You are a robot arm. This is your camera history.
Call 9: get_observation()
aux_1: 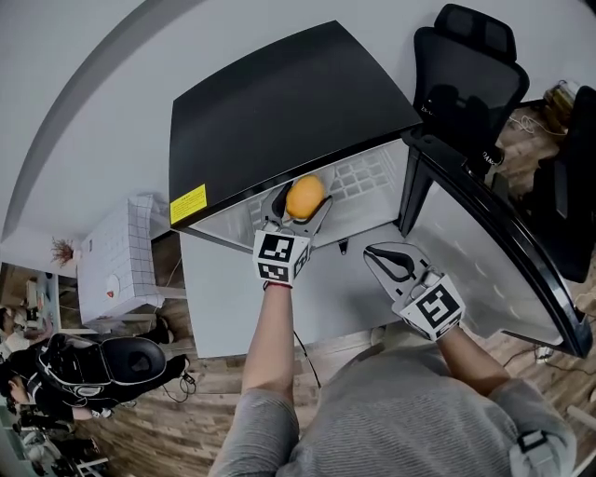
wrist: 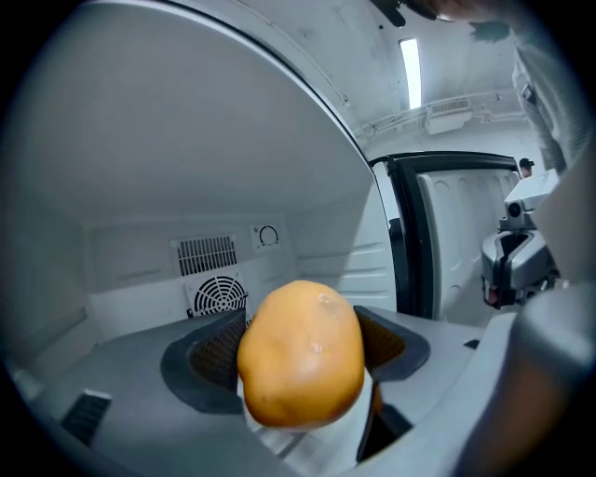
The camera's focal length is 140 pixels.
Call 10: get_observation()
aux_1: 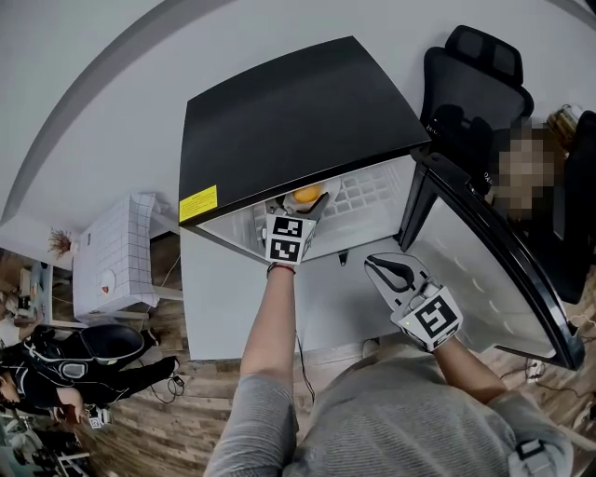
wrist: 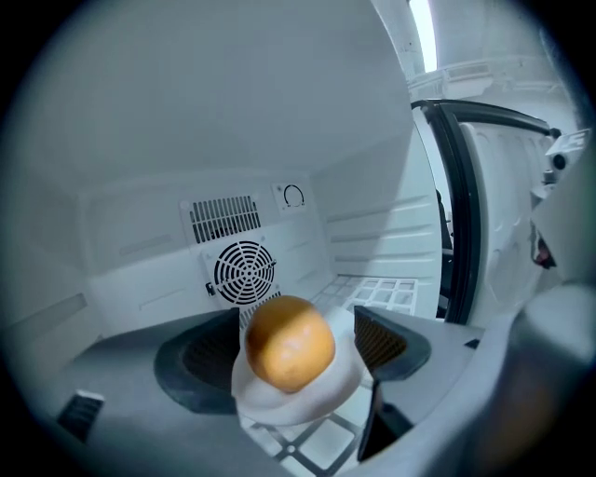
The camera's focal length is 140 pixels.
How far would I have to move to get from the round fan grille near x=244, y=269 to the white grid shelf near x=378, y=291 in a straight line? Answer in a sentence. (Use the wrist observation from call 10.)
Taking depth into account, the round fan grille near x=244, y=269 and the white grid shelf near x=378, y=291 are 20.2 cm apart.
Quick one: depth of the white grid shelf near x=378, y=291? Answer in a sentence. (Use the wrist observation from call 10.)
The white grid shelf near x=378, y=291 has a depth from the camera of 19.7 cm.
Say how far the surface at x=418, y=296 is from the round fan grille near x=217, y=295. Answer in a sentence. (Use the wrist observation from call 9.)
Measured point to point, the surface at x=418, y=296 and the round fan grille near x=217, y=295 are 32.1 cm apart.
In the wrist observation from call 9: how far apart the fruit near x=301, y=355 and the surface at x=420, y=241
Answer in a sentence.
The straight-line distance between the fruit near x=301, y=355 and the surface at x=420, y=241 is 22.6 cm.
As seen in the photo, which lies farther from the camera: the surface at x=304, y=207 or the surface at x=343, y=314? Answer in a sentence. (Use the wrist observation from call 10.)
Seen from the camera, of the surface at x=304, y=207 and the surface at x=343, y=314 the further one is the surface at x=304, y=207.
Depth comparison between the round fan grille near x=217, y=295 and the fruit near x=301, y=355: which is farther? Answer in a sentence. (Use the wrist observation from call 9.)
Of the round fan grille near x=217, y=295 and the fruit near x=301, y=355, the one farther from the camera is the round fan grille.
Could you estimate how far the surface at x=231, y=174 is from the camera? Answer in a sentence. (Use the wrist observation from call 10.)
Seen from the camera, the surface at x=231, y=174 lies at a depth of 17.5 cm.
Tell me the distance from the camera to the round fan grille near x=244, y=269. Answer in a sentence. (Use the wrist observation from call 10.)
The round fan grille near x=244, y=269 appears at a camera distance of 17.6 cm.
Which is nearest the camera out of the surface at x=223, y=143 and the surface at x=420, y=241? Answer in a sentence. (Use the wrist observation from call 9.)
Of the surface at x=223, y=143 and the surface at x=420, y=241, the shallower in depth is the surface at x=223, y=143.
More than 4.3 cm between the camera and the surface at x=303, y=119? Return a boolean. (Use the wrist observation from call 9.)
true
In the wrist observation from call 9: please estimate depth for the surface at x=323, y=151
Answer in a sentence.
Along the camera's viewing axis, the surface at x=323, y=151 is 11.5 cm out.
